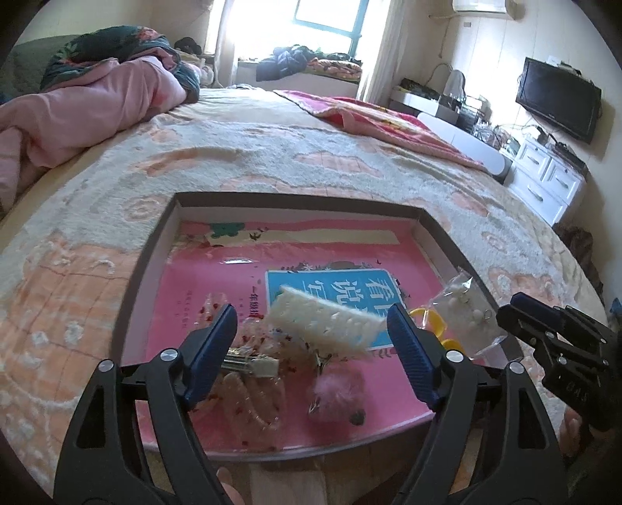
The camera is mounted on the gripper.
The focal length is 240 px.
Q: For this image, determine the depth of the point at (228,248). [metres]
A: About 0.221 metres.
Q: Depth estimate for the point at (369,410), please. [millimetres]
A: Roughly 128 millimetres from the viewpoint.
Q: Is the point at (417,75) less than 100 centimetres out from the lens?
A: nope
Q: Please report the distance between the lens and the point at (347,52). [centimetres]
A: I'd estimate 240.2 centimetres.
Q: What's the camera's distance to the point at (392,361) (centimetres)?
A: Looks like 16.0 centimetres.
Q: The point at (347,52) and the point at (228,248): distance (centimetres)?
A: Approximately 345.8 centimetres.
